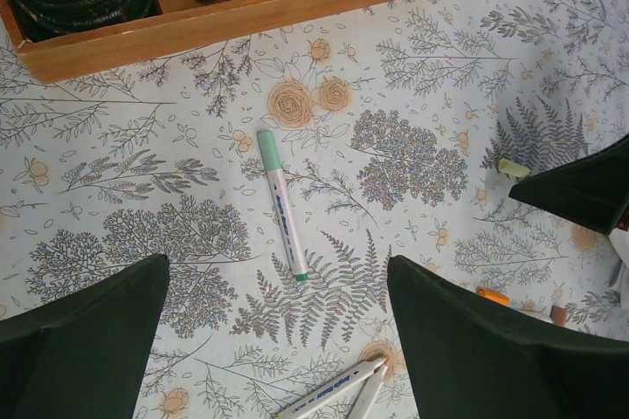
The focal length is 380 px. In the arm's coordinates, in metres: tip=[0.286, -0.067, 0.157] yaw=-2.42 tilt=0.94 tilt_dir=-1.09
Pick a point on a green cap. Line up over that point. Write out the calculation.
Green cap: pixel (265, 139)
Going straight down, the gripper lands at: (219, 242)
Error right in the image ≈ 0.034 m
Error up in the image ≈ 0.081 m
Image right, in the arm's axes = (cos(yaw), sin(yaw)) = (cos(-2.42), sin(-2.42)) = (-0.751, -0.661)
Image up, in the arm's axes = (-sin(yaw), cos(yaw)) = (0.661, -0.751)
Move = error right · image right + error up · image up = 0.034 · (-0.751, -0.661) + 0.081 · (0.661, -0.751) = (0.028, -0.083) m
New position = tip + move = (0.286, -0.067) + (0.028, -0.083) = (0.314, -0.150) m
Distance to move = √(0.028² + (-0.083)²) = 0.088 m
Lined up before the move (within 0.02 m)? 0.088 ≥ 0.02, so no
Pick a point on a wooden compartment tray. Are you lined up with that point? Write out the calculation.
Wooden compartment tray: pixel (193, 24)
Going straight down, the gripper lands at: (219, 242)
Error right in the image ≈ -0.026 m
Error up in the image ≈ 0.146 m
Image right, in the arm's axes = (cos(yaw), sin(yaw)) = (cos(-2.42), sin(-2.42)) = (-0.751, -0.661)
Image up, in the arm's axes = (-sin(yaw), cos(yaw)) = (0.661, -0.751)
Move = error right · image right + error up · image up = -0.026 · (-0.751, -0.661) + 0.146 · (0.661, -0.751) = (0.116, -0.092) m
New position = tip + move = (0.286, -0.067) + (0.116, -0.092) = (0.402, -0.159) m
Distance to move = √(0.116² + (-0.092)²) = 0.148 m
Lined up (within 0.02 m)? 0.148 ≥ 0.02, so no
